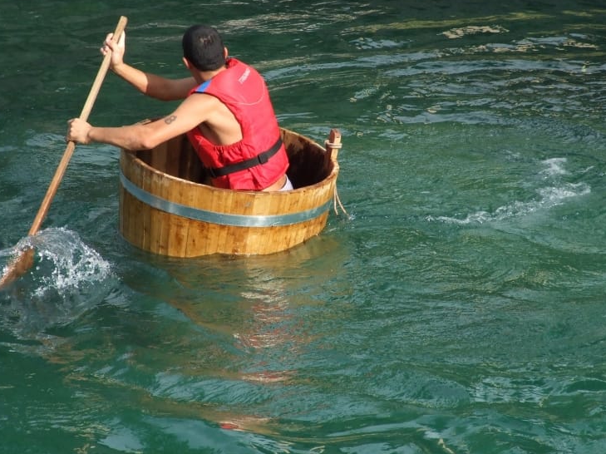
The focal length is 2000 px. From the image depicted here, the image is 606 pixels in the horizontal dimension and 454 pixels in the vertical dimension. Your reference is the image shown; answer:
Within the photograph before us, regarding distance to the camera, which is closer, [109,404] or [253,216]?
[109,404]

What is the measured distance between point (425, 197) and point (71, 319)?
4.29 m

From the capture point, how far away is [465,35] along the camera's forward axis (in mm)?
22874

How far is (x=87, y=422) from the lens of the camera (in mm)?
9211

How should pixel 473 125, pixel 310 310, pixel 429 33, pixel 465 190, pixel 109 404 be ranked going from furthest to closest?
pixel 429 33 > pixel 473 125 > pixel 465 190 > pixel 310 310 > pixel 109 404

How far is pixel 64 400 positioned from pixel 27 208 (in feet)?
16.7

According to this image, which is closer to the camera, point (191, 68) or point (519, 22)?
point (191, 68)

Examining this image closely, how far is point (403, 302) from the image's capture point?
461 inches

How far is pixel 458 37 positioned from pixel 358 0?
9.40 feet

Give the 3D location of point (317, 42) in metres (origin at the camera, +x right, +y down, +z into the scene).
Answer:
(0.17, -2.05, 22.24)

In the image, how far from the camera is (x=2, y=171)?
1583 cm

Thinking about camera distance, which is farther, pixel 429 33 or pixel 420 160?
pixel 429 33

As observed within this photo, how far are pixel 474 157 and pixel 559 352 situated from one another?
6.02m

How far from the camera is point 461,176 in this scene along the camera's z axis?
15.6 m

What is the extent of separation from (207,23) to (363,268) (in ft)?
36.3

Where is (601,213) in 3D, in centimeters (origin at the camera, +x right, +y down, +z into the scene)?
(210, -10, 1407)

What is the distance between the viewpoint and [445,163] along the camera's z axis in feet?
52.9

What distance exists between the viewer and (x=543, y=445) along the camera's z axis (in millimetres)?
8876

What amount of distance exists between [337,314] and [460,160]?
16.3ft

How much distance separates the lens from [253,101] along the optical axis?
12539 millimetres

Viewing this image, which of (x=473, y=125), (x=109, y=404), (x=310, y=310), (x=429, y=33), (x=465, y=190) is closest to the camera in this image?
(x=109, y=404)

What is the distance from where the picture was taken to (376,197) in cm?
1490

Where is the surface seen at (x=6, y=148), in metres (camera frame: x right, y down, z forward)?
(-2.49, -0.66, 16.76)
